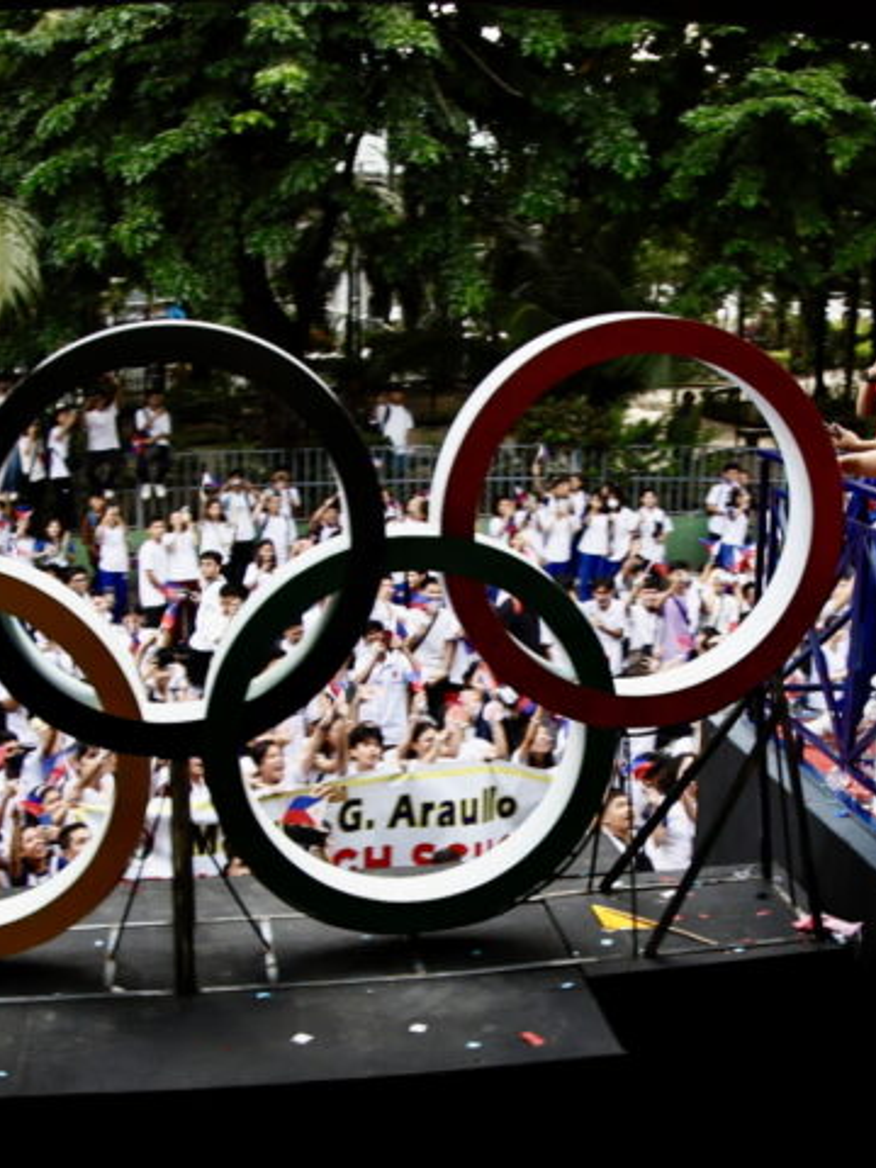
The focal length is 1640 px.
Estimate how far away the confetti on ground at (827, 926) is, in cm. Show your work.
Edges: (796, 917), (860, 936)
Actual size ≈ 29.3 cm
Size in the image = √((860 - 796)² + (936 - 917)²) = 67 px
Distance = focal length × actual size / size in the image = 1640 × 29.3 / 67 = 717.2 cm
